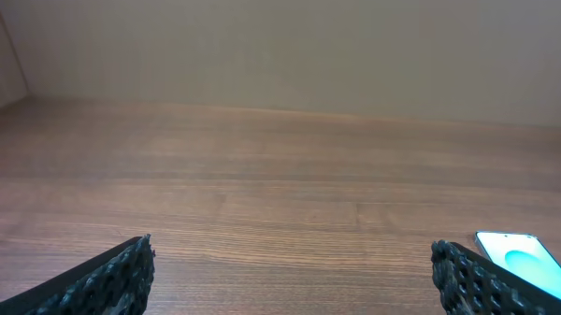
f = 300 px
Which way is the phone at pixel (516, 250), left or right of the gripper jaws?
right
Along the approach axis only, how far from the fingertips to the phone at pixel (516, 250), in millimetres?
around 170 mm
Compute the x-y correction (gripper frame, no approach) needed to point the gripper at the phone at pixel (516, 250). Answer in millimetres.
233 mm right; 169 mm down
